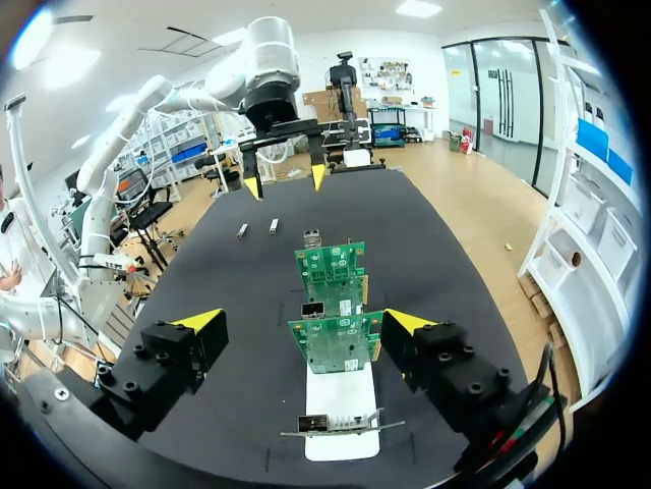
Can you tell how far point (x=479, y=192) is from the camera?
Approximately 1.808 metres
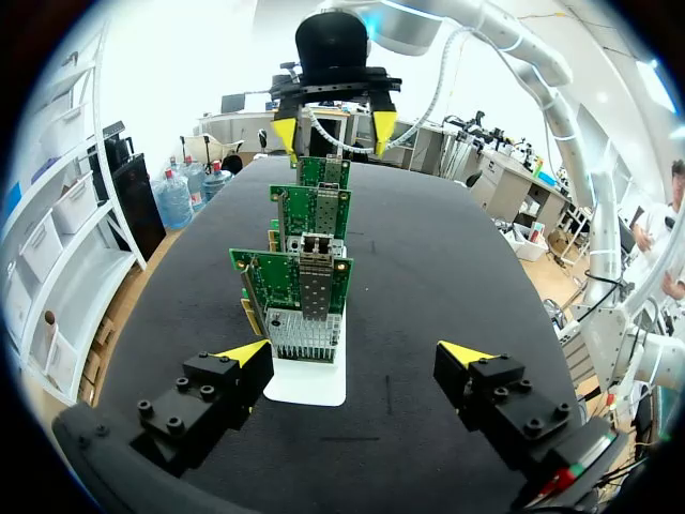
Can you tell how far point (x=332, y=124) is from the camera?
Approximately 2.065 metres
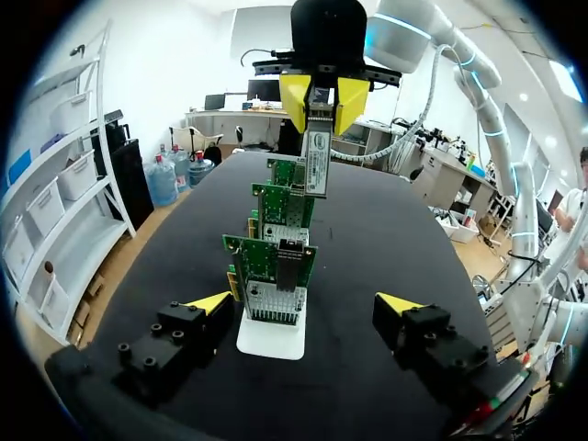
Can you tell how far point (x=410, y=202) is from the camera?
Approximately 0.538 metres
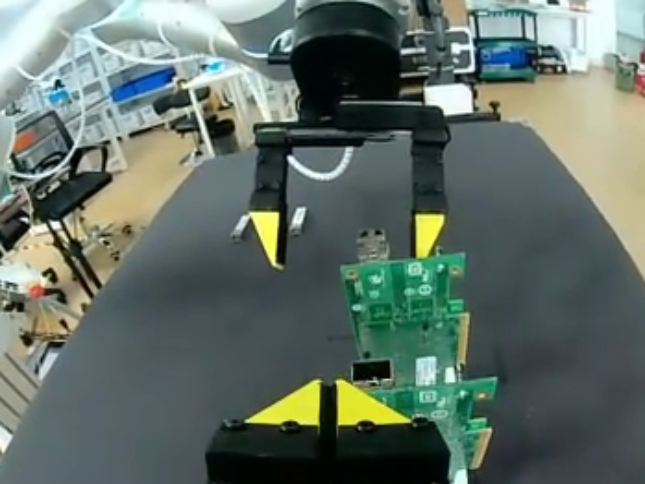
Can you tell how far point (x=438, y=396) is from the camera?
Approximately 0.133 metres
